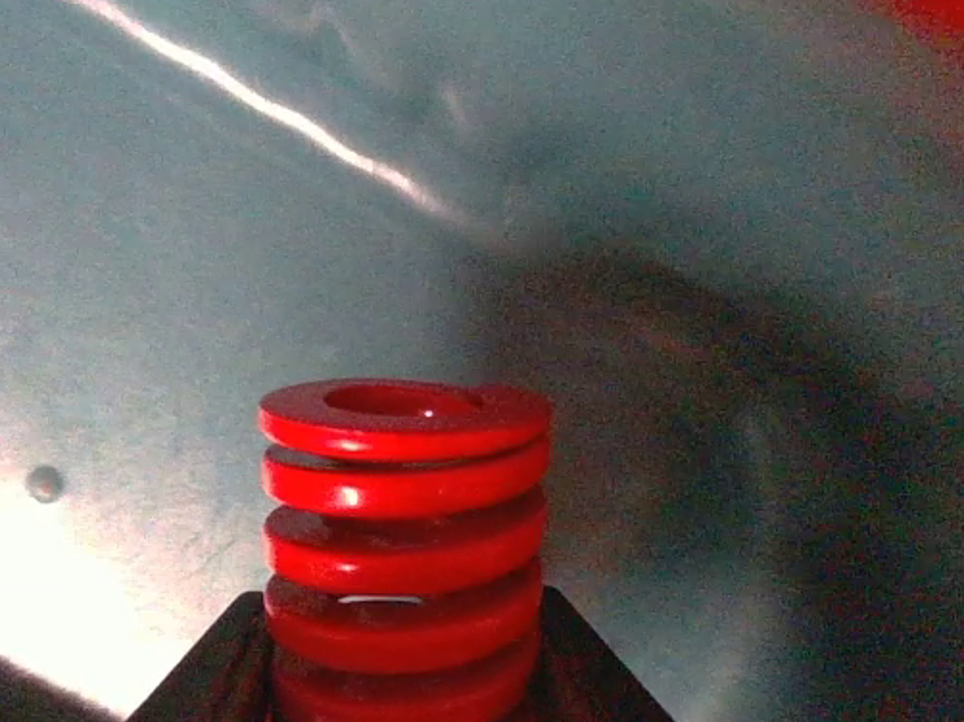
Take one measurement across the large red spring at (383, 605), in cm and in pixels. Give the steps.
Real span ≈ 2.8 cm
Edge pixels: (265, 605), (538, 605)
Span in pixels = 538 − 265 = 273 px
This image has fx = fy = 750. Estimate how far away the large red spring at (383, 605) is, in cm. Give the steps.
Distance from the camera = focal length × real span ÷ span in pixels = 750 × 2.8 ÷ 273 = 7.7 cm
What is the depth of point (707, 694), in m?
0.117
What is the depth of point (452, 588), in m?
0.071
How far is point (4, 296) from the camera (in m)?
0.110
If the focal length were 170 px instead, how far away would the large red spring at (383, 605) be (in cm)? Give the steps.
Distance from the camera = focal length × real span ÷ span in pixels = 170 × 2.8 ÷ 273 = 1.7 cm
